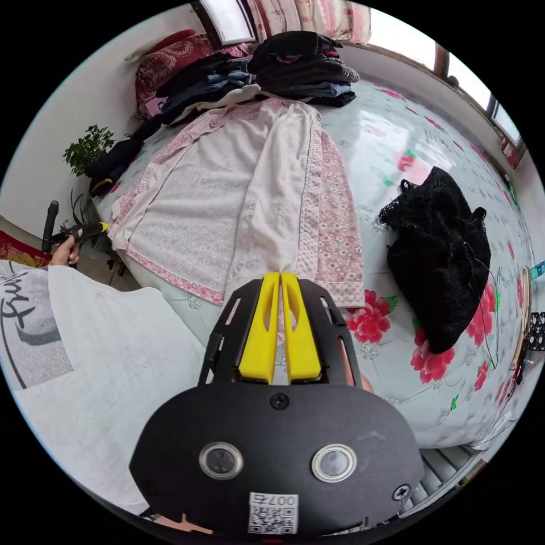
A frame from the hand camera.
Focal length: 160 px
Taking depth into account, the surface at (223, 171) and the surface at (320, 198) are 239 mm apart.
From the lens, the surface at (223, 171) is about 327 mm away.
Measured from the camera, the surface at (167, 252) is 306 mm away.
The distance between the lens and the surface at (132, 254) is 319 mm.
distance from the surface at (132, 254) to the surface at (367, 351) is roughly 553 mm
